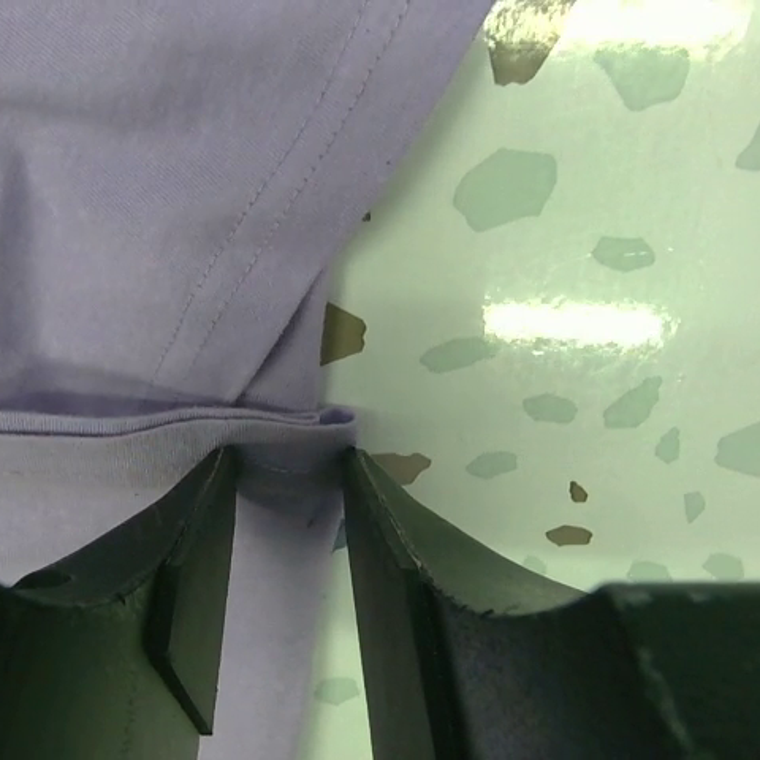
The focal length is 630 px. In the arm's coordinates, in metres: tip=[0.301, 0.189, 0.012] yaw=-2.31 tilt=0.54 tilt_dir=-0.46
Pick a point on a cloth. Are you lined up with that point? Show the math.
Cloth: at (65, 214)
Spot straight below the gripper: (288, 464)
Offset right in the picture ≈ -0.045 m
Offset up in the picture ≈ 0.058 m
Picture right, in the arm's axes = (cos(yaw), sin(yaw)) = (cos(-2.31), sin(-2.31)) = (-0.674, -0.739)
Picture up, in the arm's axes = (-sin(yaw), cos(yaw)) = (0.739, -0.674)
Move = offset right · picture right + offset up · picture up = -0.045 · (-0.674, -0.739) + 0.058 · (0.739, -0.674) = (0.073, -0.006) m
New position = tip + move = (0.301, 0.189) + (0.073, -0.006) = (0.374, 0.183) m
Length of the move = √(0.073² + (-0.006)²) = 0.073 m
Lined up (within 0.02 m)? 0.073 ≥ 0.02, so no
